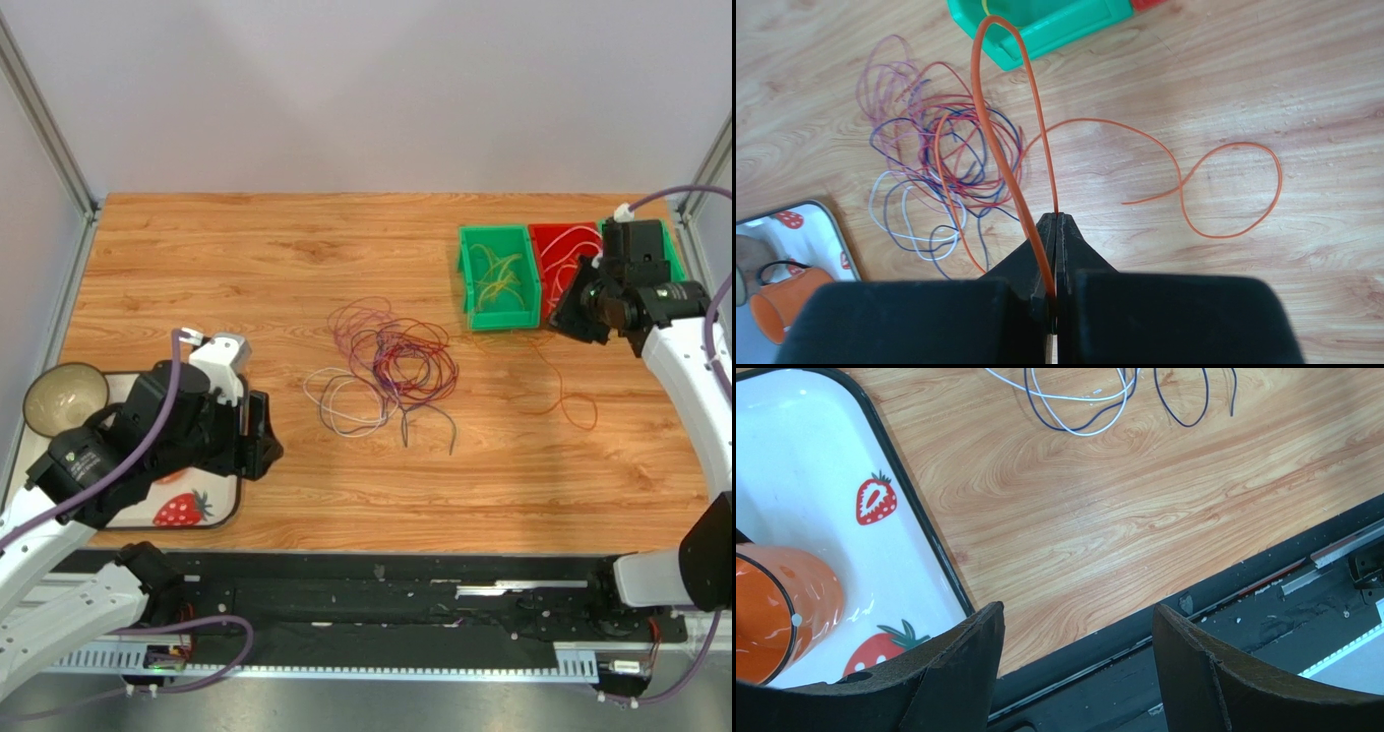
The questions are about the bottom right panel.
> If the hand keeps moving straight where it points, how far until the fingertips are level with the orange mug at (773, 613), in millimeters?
61mm.
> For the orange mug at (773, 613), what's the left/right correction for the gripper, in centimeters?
23.3cm to the left.
